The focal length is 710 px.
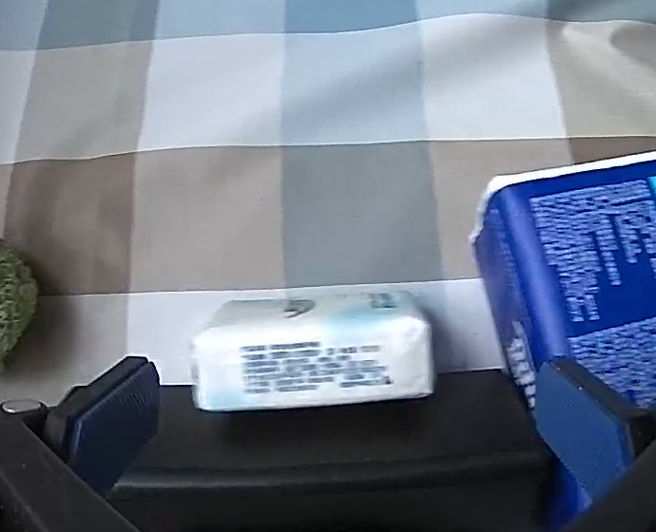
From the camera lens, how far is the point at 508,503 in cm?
21.2

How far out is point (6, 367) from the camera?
0.28 metres

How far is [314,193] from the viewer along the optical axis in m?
0.30

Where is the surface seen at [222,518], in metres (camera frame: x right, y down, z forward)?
(-0.033, 0.079, 0.211)

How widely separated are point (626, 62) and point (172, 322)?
9.48 inches

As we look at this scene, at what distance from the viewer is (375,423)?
8.91 inches

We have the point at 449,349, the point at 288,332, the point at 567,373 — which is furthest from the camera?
the point at 449,349

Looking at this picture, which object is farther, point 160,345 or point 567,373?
point 160,345

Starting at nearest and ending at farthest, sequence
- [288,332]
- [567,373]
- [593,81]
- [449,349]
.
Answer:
1. [567,373]
2. [288,332]
3. [449,349]
4. [593,81]

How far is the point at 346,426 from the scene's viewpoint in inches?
8.87

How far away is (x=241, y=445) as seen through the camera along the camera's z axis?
0.22 meters

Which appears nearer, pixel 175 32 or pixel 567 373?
pixel 567 373

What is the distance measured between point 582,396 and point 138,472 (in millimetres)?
142

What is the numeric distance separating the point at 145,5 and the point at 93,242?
12.7 centimetres

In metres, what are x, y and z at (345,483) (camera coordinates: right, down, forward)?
(0.005, 0.065, 0.205)

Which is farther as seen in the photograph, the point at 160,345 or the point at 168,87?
the point at 168,87

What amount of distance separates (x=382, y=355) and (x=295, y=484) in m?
0.05

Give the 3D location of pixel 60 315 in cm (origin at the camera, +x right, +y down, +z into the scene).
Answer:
(-11.2, 2.2, 28.2)

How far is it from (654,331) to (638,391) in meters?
0.02

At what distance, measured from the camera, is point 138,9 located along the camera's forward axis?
13.00 inches

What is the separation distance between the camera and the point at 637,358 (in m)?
0.21

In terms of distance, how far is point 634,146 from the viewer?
0.993ft

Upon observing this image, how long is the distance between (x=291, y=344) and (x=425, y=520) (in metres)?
0.07
